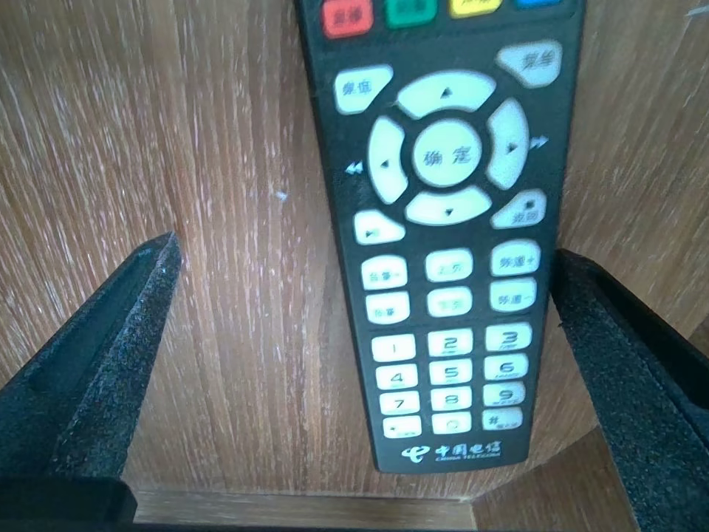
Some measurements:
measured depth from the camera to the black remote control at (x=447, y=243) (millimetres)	109
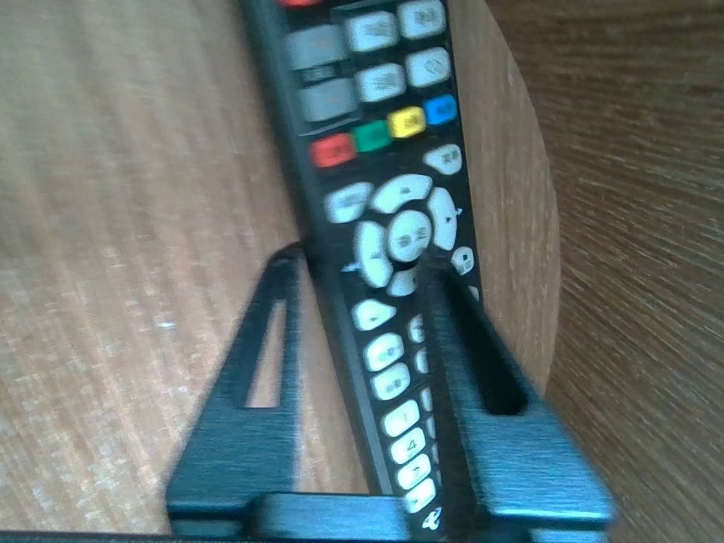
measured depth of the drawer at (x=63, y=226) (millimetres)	128
